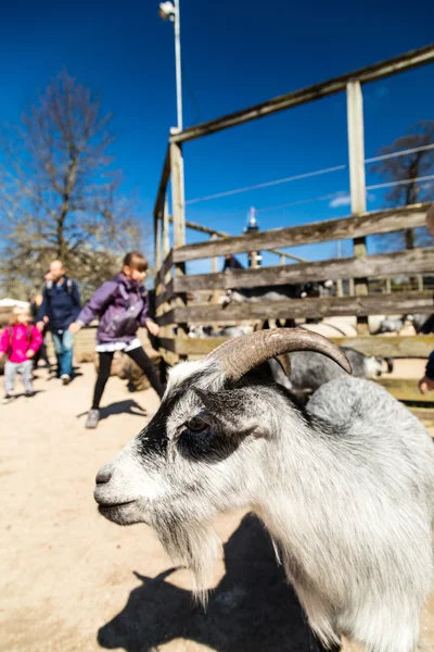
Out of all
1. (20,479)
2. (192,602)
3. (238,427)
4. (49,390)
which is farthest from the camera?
(49,390)

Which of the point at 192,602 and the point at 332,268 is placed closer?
the point at 192,602

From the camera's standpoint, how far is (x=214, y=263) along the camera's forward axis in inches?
372

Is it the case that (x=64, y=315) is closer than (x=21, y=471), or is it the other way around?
(x=21, y=471)

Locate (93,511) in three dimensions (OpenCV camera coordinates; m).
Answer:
(-0.89, 1.34, 2.86)

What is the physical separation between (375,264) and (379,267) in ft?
0.15

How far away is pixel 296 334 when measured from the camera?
1.48 m

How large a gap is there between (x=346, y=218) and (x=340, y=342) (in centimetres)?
127

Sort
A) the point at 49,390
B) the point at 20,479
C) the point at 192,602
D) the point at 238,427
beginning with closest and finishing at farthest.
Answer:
the point at 238,427 < the point at 192,602 < the point at 20,479 < the point at 49,390

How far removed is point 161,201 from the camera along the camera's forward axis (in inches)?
329

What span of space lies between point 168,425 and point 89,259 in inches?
780

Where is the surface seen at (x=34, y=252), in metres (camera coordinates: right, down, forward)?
(-8.70, -3.49, 18.83)

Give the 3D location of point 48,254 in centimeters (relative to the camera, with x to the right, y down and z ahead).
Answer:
(-809, -341, 1897)

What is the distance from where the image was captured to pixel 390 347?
396 cm

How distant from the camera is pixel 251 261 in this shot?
954 cm

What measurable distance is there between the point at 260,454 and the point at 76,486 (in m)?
2.37

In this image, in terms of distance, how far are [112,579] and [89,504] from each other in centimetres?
91

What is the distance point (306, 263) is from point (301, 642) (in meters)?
3.39

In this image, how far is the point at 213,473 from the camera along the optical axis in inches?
56.4

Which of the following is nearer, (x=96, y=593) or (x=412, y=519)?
(x=412, y=519)

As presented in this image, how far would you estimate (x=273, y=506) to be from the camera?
4.72 feet

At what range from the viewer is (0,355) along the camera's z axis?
272 inches

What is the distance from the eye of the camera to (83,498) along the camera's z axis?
9.99ft
